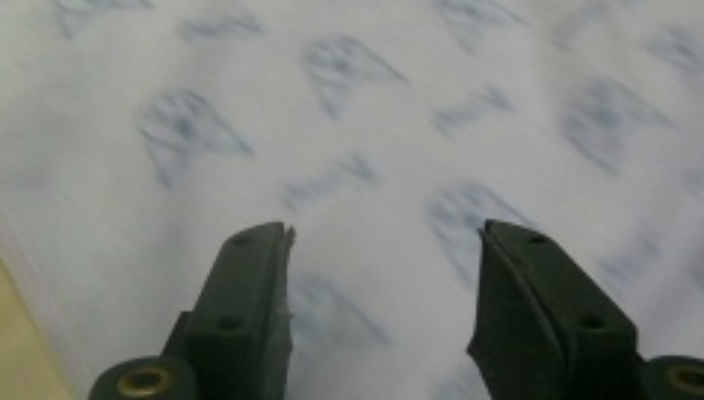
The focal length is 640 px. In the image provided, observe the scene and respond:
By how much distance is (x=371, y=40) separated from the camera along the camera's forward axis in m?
0.228

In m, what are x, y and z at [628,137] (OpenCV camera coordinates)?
(0.096, -0.021, 0.229)

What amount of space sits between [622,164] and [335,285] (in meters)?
0.112

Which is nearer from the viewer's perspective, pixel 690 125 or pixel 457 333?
pixel 457 333

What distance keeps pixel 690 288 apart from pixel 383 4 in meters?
0.141

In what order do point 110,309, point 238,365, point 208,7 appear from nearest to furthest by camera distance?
1. point 238,365
2. point 110,309
3. point 208,7

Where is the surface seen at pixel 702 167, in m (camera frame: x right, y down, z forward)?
(0.122, -0.011, 0.229)

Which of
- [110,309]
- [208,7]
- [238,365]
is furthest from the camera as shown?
[208,7]

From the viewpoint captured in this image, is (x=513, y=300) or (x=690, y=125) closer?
(x=513, y=300)

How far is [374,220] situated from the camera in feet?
0.617

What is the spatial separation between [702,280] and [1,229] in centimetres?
20.2

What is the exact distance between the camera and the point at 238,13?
0.221 m

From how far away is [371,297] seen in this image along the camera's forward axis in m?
0.174

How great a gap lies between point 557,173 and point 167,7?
14.0 cm

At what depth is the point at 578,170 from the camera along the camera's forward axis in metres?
0.215

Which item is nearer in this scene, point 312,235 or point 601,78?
point 312,235

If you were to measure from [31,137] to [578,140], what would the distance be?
0.565 feet

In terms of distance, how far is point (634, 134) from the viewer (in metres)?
0.230

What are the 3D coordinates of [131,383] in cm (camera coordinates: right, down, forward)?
(-2.4, 2.0, 6.8)

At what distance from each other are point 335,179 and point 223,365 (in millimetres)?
122

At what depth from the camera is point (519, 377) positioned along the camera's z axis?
0.085 m

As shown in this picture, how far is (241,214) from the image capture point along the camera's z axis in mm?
179

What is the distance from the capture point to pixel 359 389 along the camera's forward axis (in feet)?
0.524
